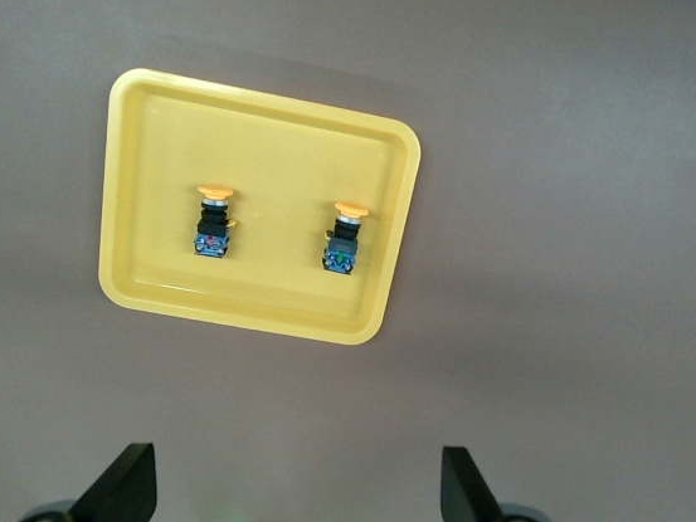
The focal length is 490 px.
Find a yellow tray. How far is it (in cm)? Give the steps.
Position in the image: (292, 156)
Endpoints: (104, 182), (400, 241)
Span in pixels = √((400 - 104)² + (241 - 182)²) = 302 px
Actual span ≈ 33.5 cm
Depth = focal length · actual span / span in pixels = 490 · 33.5 / 302 = 54.4 cm
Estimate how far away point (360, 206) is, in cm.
57.0
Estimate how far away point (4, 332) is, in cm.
60.1
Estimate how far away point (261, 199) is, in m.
0.565
